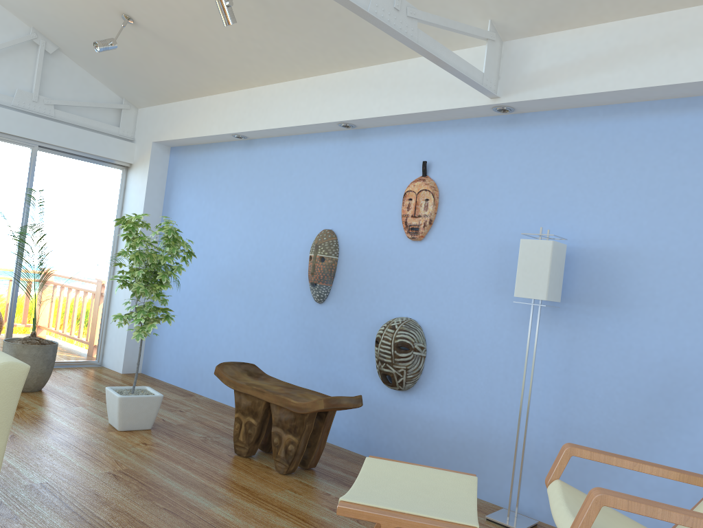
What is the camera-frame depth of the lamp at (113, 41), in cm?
453.2
